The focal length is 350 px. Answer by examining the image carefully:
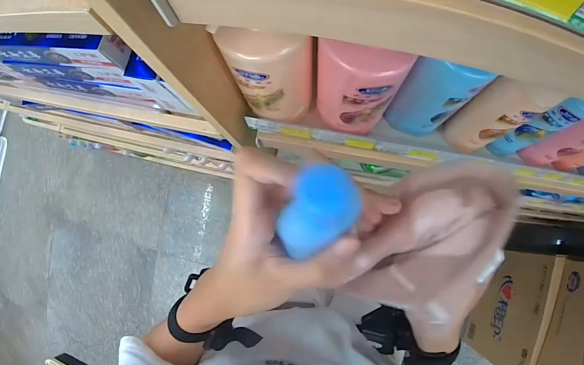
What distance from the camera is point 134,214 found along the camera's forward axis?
1.377 metres

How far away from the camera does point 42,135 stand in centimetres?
142.6

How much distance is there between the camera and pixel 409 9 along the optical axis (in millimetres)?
119

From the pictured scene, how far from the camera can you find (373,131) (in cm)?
43.2

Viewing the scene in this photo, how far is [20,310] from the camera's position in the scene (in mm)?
1404

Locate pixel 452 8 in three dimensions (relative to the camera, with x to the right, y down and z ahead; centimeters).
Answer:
(6.2, -6.6, 11.2)

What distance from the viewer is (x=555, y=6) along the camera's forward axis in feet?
0.327

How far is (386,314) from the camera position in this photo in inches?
11.74

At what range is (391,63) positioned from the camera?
0.247 m

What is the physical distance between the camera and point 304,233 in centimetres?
17.1
